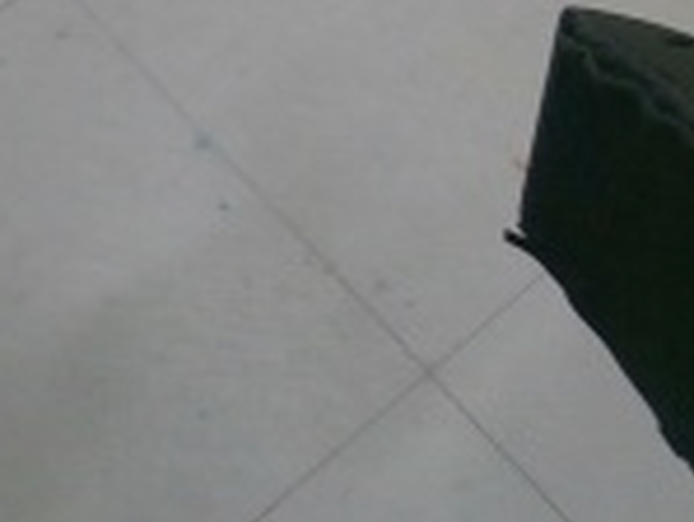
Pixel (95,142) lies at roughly 16 cm from the camera.
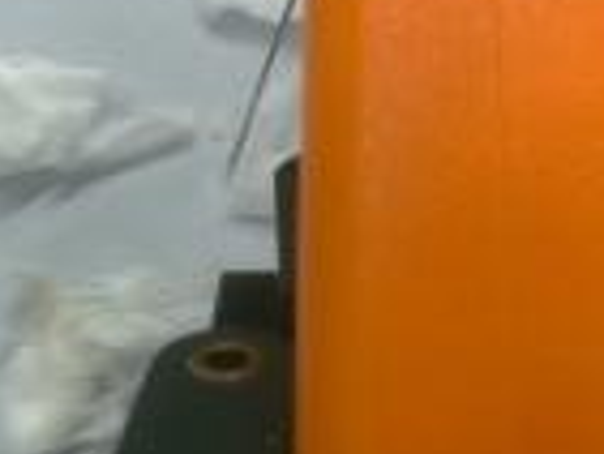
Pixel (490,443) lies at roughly 6 cm from the camera.
